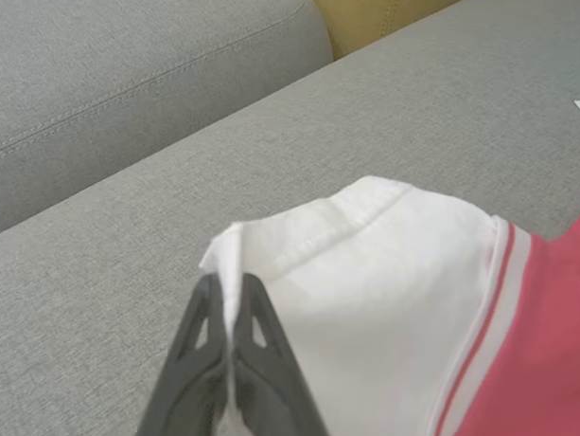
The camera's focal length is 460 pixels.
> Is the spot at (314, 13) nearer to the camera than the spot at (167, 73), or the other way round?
The spot at (167, 73).
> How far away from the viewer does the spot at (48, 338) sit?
210 mm.
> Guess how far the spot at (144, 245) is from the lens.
252 mm.
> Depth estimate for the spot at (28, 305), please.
224 mm.
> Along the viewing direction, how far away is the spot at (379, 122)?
331 mm.
